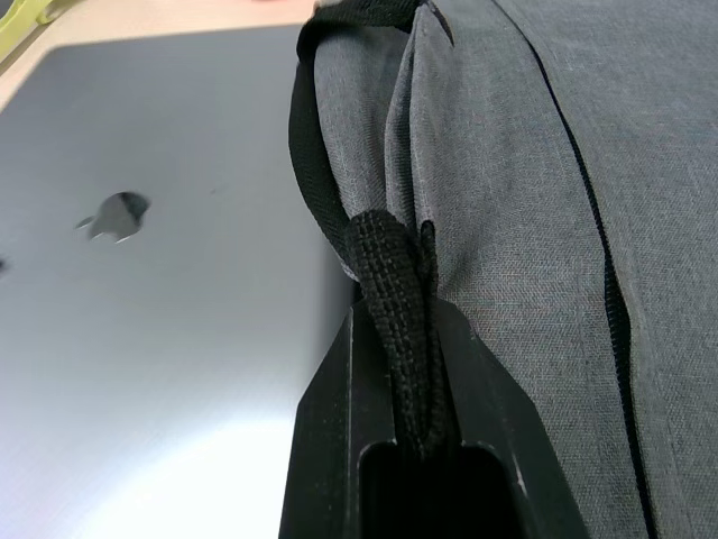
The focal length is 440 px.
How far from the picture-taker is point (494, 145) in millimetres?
136

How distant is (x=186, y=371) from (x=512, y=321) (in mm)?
104

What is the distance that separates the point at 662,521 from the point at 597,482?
0.012 metres

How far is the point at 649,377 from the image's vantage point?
0.310 ft

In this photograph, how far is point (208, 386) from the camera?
14.1 cm

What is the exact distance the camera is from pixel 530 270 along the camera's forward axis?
4.25 inches

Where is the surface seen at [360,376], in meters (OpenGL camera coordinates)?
(0.000, -0.016, -0.066)

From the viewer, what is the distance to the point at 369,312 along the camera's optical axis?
7.8 centimetres

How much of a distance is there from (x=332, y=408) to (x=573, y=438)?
0.056m

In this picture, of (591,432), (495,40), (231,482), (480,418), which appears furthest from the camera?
(495,40)

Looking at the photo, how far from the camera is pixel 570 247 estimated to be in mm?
110

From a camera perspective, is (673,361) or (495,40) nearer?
(673,361)

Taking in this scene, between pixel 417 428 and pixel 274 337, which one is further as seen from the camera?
pixel 274 337

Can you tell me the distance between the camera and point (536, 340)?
0.099 meters

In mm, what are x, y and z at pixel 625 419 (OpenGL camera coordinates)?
(55, -31, -90)

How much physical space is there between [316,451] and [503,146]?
111 mm

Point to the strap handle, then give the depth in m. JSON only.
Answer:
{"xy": [386, 241], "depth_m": 0.079}

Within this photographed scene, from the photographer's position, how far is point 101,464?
0.132 meters
